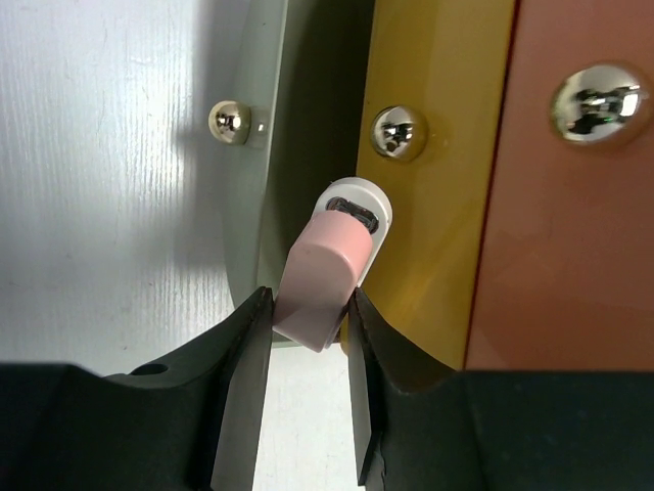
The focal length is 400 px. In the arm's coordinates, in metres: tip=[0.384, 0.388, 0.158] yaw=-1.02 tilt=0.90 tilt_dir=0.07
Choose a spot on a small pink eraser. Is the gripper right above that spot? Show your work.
Small pink eraser: pixel (325, 281)
Where the gripper would land: (265, 276)
Gap right in the image ≈ -0.008 m (as if seen from straight overhead; perspective puts the point's pixel right of the landing spot)
Gap up in the image ≈ 0.011 m
Image right, in the arm's axes = (cos(yaw), sin(yaw)) = (cos(-1.02), sin(-1.02)) = (0.523, -0.852)
Image up, in the arm's axes = (-sin(yaw), cos(yaw)) = (0.852, 0.523)
Move = gap right * image right + gap up * image up = -0.008 * (0.523, -0.852) + 0.011 * (0.852, 0.523) = (0.005, 0.013) m
Goal = tip + move = (0.384, 0.388) + (0.005, 0.013) = (0.389, 0.401) m
Distance to move = sqrt(0.005^2 + 0.013^2) = 0.014 m
Lined up (within 0.02 m)? 0.014 < 0.02, so yes
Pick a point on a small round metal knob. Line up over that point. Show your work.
Small round metal knob: pixel (230, 122)
Where the gripper would land: (265, 276)
Gap right in the image ≈ -0.006 m
Gap up in the image ≈ 0.074 m
Image right, in the arm's axes = (cos(yaw), sin(yaw)) = (cos(-1.02), sin(-1.02)) = (0.523, -0.852)
Image up, in the arm's axes = (-sin(yaw), cos(yaw)) = (0.852, 0.523)
Move = gap right * image right + gap up * image up = -0.006 * (0.523, -0.852) + 0.074 * (0.852, 0.523) = (0.060, 0.044) m
Goal = tip + move = (0.384, 0.388) + (0.060, 0.044) = (0.444, 0.432) m
Distance to move = sqrt(0.060^2 + 0.044^2) = 0.074 m
Lined up already (within 0.02 m)? 0.074 >= 0.02, so no
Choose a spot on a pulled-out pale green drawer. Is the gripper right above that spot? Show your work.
Pulled-out pale green drawer: pixel (257, 61)
Where the gripper would land: (265, 276)
Gap right in the image ≈ 0.005 m
Gap up in the image ≈ 0.104 m
Image right, in the arm's axes = (cos(yaw), sin(yaw)) = (cos(-1.02), sin(-1.02)) = (0.523, -0.852)
Image up, in the arm's axes = (-sin(yaw), cos(yaw)) = (0.852, 0.523)
Move = gap right * image right + gap up * image up = 0.005 * (0.523, -0.852) + 0.104 * (0.852, 0.523) = (0.091, 0.050) m
Goal = tip + move = (0.384, 0.388) + (0.091, 0.050) = (0.475, 0.438) m
Distance to move = sqrt(0.091^2 + 0.050^2) = 0.104 m
Lined up (within 0.02 m)? 0.104 >= 0.02, so no
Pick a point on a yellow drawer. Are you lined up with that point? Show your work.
Yellow drawer: pixel (439, 226)
Where the gripper would land: (265, 276)
Gap right in the image ≈ 0.045 m
Gap up in the image ≈ 0.026 m
Image right, in the arm's axes = (cos(yaw), sin(yaw)) = (cos(-1.02), sin(-1.02)) = (0.523, -0.852)
Image up, in the arm's axes = (-sin(yaw), cos(yaw)) = (0.852, 0.523)
Move = gap right * image right + gap up * image up = 0.045 * (0.523, -0.852) + 0.026 * (0.852, 0.523) = (0.046, -0.025) m
Goal = tip + move = (0.384, 0.388) + (0.046, -0.025) = (0.430, 0.363) m
Distance to move = sqrt(0.046^2 + (-0.025)^2) = 0.052 m
Lined up (within 0.02 m)? 0.052 >= 0.02, so no
